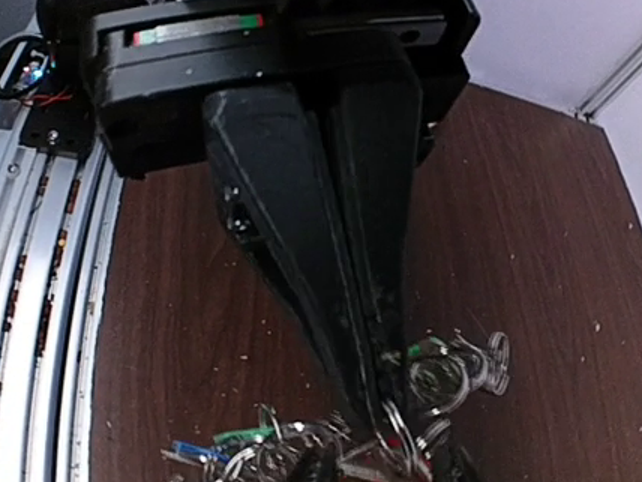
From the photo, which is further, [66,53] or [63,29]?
[66,53]

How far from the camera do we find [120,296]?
0.383 metres

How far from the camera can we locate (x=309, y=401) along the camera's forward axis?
39.5 cm

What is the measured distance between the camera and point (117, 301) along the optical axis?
0.380 meters

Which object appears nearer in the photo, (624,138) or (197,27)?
(197,27)

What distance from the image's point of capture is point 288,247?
0.102m

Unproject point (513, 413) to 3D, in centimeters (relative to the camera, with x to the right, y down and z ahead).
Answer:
(18.1, 16.9, 44.7)

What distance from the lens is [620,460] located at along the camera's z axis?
18.01 inches

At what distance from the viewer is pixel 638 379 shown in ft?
1.702

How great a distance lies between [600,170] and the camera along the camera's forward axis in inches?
27.22

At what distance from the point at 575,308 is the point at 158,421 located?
1.499 ft

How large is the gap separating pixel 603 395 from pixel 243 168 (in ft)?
1.787

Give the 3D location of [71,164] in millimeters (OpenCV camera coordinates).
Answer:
(-225, -63, 416)

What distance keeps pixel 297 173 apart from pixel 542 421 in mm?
458

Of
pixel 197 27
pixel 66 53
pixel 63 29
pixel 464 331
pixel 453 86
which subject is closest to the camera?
pixel 197 27

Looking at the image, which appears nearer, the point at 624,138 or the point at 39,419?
the point at 39,419

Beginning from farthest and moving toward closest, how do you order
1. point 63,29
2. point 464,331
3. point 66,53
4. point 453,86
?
point 464,331 > point 66,53 > point 63,29 > point 453,86

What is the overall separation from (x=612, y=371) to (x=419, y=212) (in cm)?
29.8

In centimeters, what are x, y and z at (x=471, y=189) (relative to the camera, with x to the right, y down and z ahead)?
(17.4, -5.8, 56.9)

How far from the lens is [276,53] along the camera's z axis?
0.103 m

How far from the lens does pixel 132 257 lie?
1.315 ft
